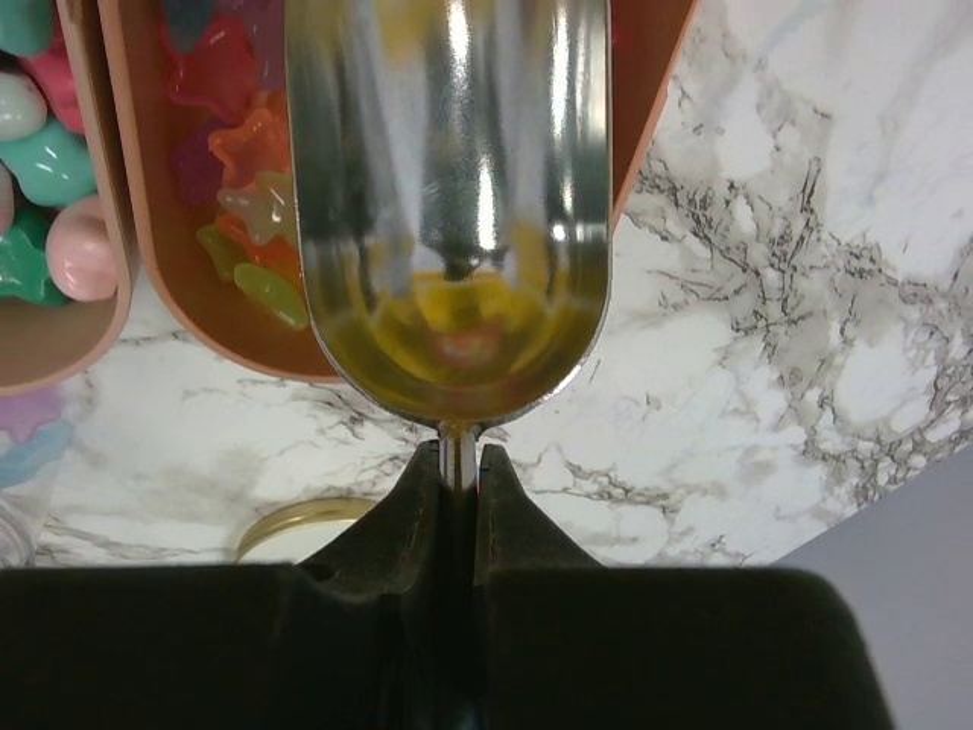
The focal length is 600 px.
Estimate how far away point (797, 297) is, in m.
0.241
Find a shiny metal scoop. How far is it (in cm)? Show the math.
Position in the image: (450, 120)
Edge pixels: (301, 243), (608, 243)
Span in pixels = 608 - 301 = 307 px
Physical span ~ 5.8 cm
Depth = focal length * physical span / span in pixels = 600 * 5.8 / 307 = 11.3 cm
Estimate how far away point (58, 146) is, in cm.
12.4
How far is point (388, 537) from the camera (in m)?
0.082
